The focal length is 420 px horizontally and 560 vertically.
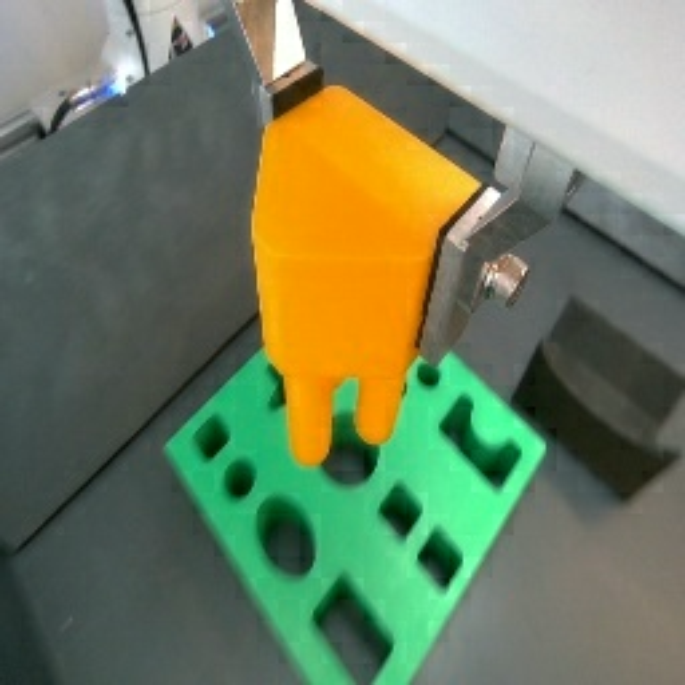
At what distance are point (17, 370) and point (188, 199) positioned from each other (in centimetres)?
18.2

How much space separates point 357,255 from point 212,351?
14.13 inches

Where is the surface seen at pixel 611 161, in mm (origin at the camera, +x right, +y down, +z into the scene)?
(43, -21, 64)

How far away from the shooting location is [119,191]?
0.363 metres

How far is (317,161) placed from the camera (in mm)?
123

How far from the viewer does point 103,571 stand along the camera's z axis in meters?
0.354

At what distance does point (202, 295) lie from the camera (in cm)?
42.6

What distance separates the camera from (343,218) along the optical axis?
11.2 centimetres

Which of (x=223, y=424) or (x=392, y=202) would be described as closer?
(x=392, y=202)

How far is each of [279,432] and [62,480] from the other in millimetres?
197

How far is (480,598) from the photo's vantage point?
340mm

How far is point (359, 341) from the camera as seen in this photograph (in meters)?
0.127

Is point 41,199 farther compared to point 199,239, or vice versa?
point 199,239

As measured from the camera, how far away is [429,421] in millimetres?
356

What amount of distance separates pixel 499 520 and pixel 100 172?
0.388 m

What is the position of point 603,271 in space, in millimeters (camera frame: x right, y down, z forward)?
(319, -66, 493)

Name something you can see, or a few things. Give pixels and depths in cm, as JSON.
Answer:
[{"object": "green board", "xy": [402, 523], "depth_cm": 36.0}]

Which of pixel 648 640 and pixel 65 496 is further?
pixel 65 496
